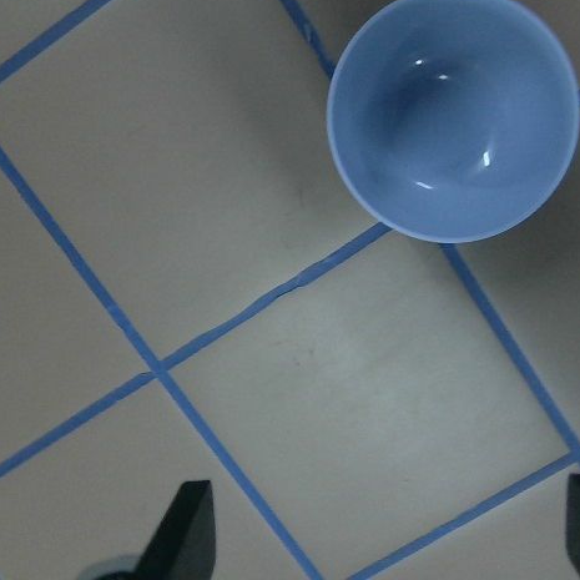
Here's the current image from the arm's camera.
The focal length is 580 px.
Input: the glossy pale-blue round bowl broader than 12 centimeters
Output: yes
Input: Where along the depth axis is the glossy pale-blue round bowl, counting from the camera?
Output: Looks like 41.3 centimeters.
